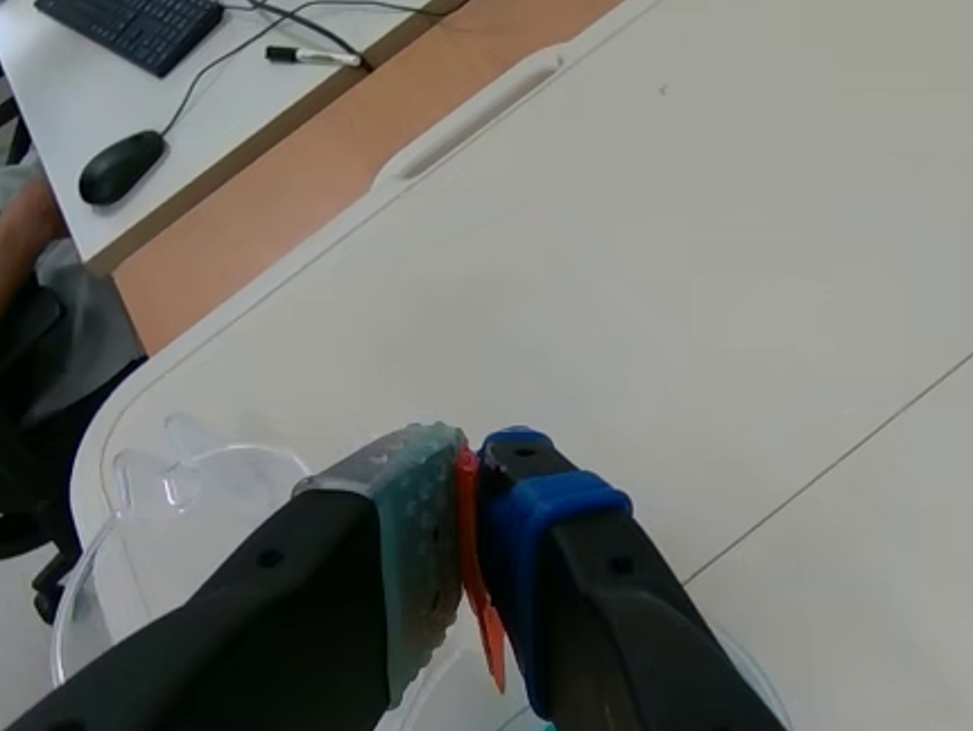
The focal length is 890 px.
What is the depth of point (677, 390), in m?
0.336
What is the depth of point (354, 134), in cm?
85.4
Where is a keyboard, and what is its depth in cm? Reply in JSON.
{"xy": [134, 14], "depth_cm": 108.6}
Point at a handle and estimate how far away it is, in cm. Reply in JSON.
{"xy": [528, 73], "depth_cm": 46.8}
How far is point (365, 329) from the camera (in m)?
0.405
